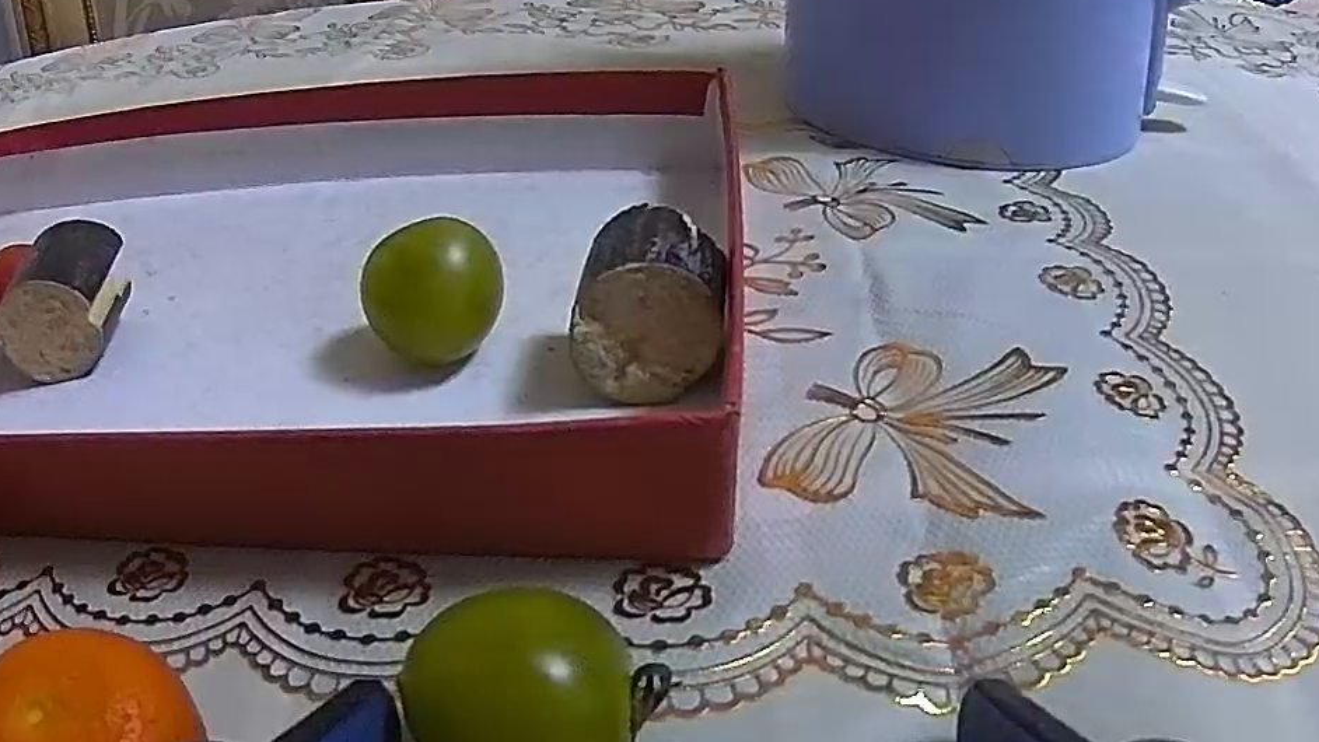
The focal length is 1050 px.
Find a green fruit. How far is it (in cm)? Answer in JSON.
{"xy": [431, 284], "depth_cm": 23.4}
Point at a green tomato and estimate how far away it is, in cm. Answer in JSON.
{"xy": [517, 682], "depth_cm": 12.5}
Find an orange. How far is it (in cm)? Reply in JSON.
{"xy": [74, 707], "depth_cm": 13.1}
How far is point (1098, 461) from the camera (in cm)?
21.7
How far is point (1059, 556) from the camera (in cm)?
19.3
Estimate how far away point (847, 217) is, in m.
0.317
